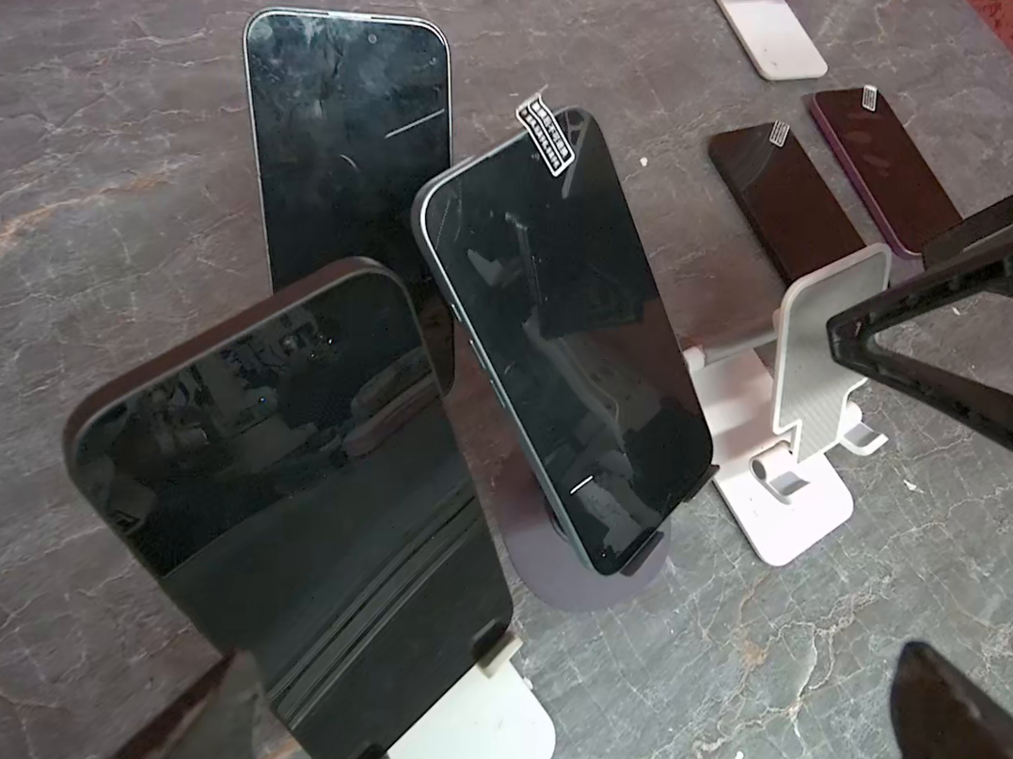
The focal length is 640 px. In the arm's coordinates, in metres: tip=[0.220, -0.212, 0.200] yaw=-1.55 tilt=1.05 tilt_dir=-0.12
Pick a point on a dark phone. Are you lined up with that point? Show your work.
Dark phone: pixel (794, 213)
Spot straight below the gripper: (459, 730)
Offset right in the picture ≈ 0.201 m
Offset up in the picture ≈ 0.281 m
Picture right, in the arm's axes = (cos(yaw), sin(yaw)) = (cos(-1.55), sin(-1.55)) = (0.021, -1.000)
Picture up, in the arm's axes = (-sin(yaw), cos(yaw)) = (1.000, 0.021)
Move = offset right * picture right + offset up * picture up = 0.201 * (0.021, -1.000) + 0.281 * (1.000, 0.021) = (0.285, -0.195) m
Target = tip + move = (0.220, -0.212) + (0.285, -0.195) = (0.505, -0.407) m
Length of the move = sqrt(0.285^2 + (-0.195)^2) = 0.345 m
Lined up (within 0.02 m)? 0.345 >= 0.02, so no
